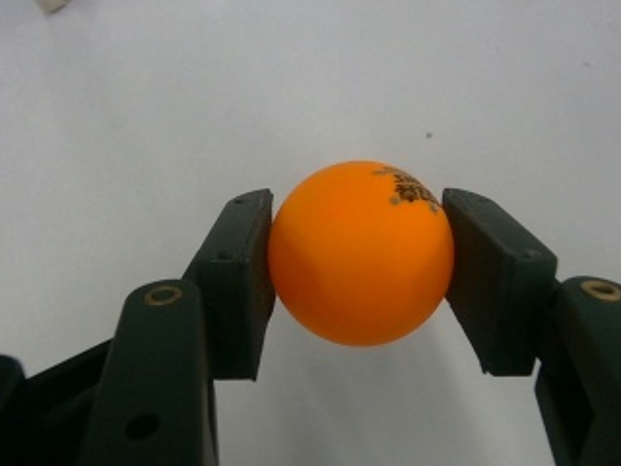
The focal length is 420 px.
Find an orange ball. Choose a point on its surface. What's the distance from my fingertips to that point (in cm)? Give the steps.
Where the fingertips would meet: at (360, 257), depth ≈ 11.2 cm
Orange ball: at (359, 243), depth ≈ 8.4 cm
Ahead = object depth - fingertip depth = 8.4 - 11.2 = -2.8 cm
Right of the fingertips ≈ -0.2 cm
Down from the fingertips ≈ -0.4 cm
Total distance = √(ahead² + right² + down²) = √((-2.8)² + (-0.2)² + (-0.4)²) = 2.8 cm
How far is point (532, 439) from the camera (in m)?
0.149
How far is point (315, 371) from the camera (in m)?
0.161
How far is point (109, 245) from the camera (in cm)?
17.6
